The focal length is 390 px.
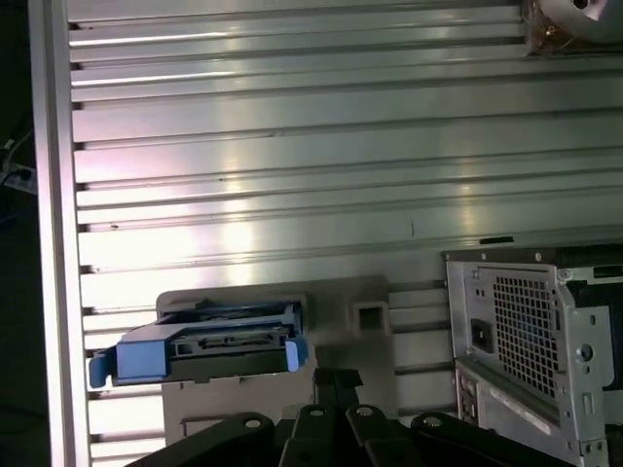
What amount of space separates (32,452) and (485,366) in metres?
1.398

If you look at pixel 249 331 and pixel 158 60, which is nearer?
pixel 249 331

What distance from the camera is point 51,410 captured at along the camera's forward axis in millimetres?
361

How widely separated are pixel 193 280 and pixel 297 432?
0.961 feet

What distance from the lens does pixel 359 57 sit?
0.382m

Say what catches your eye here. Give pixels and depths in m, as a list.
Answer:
- disk (228, 341): 0.216 m

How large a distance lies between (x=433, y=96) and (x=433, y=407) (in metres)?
0.304

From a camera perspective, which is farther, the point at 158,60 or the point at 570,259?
the point at 158,60

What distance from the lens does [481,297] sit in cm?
32.9

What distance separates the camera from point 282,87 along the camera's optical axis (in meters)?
0.380

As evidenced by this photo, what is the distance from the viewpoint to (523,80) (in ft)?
1.263

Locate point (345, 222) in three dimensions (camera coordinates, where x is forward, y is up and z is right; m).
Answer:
(0.376, 0.015, 0.035)

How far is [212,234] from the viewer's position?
373 mm

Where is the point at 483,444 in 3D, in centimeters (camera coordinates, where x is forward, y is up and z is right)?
(9.7, -5.3, 4.4)

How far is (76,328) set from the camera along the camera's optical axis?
365 millimetres

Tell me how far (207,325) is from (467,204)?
271mm

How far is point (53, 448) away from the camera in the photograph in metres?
0.360

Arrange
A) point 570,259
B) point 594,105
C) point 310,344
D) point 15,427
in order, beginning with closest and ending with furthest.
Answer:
point 570,259, point 310,344, point 594,105, point 15,427
